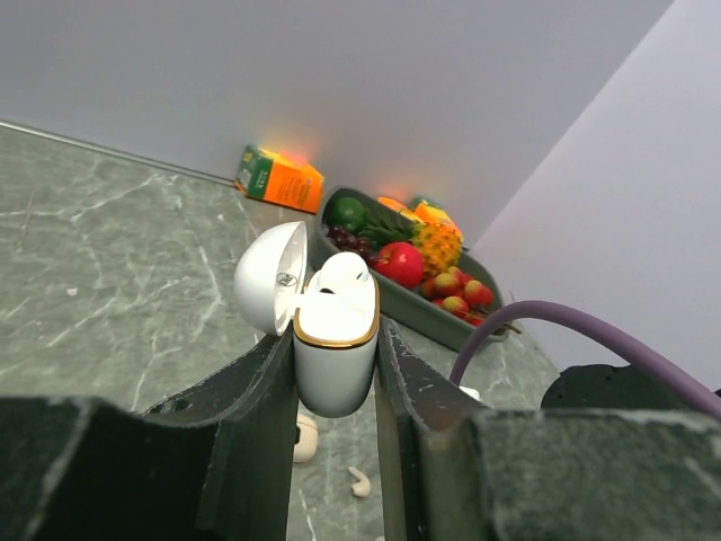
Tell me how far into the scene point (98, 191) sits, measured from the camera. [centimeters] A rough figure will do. 54
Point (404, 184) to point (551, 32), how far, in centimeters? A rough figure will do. 37
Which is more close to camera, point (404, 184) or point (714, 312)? point (714, 312)
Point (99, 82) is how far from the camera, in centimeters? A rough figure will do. 59
